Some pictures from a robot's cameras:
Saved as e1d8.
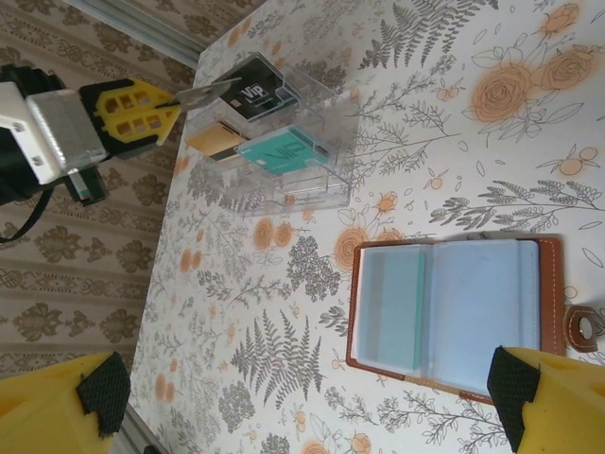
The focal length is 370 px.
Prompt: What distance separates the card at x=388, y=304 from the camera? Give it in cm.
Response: Somewhere near 28.7 cm.

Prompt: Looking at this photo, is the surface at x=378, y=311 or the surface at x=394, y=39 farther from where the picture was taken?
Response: It would be the surface at x=394, y=39.

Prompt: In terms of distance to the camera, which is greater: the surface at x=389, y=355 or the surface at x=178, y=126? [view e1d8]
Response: the surface at x=178, y=126

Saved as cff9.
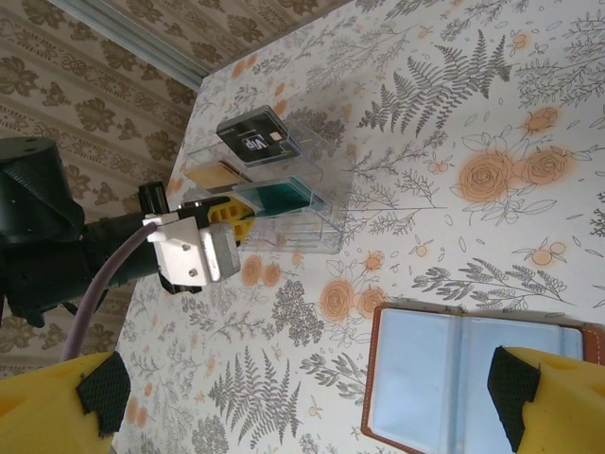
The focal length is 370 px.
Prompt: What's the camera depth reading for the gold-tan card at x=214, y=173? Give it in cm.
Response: The camera is 42.3 cm from the gold-tan card at x=214, y=173.

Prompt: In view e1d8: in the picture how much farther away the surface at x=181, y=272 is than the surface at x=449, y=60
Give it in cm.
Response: by 30.6 cm

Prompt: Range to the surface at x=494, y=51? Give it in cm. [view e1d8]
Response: Roughly 27.8 cm from the viewpoint.

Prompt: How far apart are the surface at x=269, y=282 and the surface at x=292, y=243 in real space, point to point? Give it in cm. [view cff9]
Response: They're about 5.5 cm apart.

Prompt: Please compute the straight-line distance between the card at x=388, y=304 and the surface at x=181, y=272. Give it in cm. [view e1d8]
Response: Close to 42.4 cm.

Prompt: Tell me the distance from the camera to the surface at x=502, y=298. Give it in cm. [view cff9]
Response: 25.8 cm or so.

